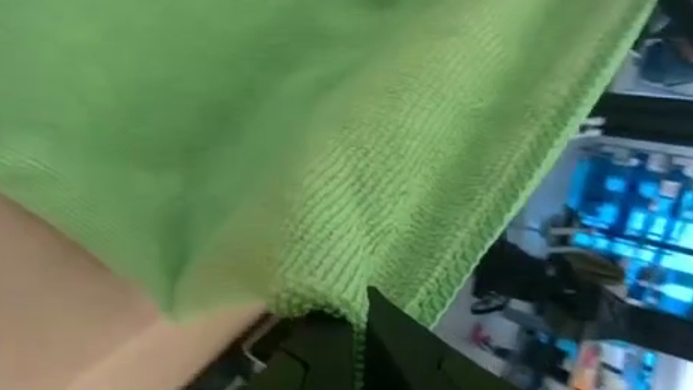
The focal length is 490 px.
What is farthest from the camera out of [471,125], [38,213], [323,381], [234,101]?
[234,101]

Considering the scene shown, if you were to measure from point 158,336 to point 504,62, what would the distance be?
0.17 metres

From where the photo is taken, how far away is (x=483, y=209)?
0.484ft

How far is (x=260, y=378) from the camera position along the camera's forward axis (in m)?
0.06

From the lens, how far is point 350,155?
0.13 meters

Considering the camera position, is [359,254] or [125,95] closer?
[359,254]

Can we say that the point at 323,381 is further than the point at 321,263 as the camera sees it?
No

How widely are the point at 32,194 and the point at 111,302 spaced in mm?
54

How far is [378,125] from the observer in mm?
141

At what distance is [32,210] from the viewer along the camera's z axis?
0.13 m

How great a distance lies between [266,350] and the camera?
0.23m

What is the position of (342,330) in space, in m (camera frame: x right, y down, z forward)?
(-0.001, 0.023, 0.081)

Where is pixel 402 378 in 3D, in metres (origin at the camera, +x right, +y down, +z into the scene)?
(0.008, 0.026, 0.067)

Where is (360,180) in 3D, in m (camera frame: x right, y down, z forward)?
(0.003, -0.003, 0.127)

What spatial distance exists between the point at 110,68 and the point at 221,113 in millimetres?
44

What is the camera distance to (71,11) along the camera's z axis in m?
0.13

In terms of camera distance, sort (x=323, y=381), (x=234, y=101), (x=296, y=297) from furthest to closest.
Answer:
(x=234, y=101), (x=296, y=297), (x=323, y=381)

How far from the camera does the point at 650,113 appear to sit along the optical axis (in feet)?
1.83

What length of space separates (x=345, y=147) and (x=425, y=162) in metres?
0.03

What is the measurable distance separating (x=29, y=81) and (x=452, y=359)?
0.417 feet

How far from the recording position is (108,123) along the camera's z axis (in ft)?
0.49

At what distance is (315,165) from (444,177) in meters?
0.04

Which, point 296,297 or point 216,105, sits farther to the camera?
point 216,105
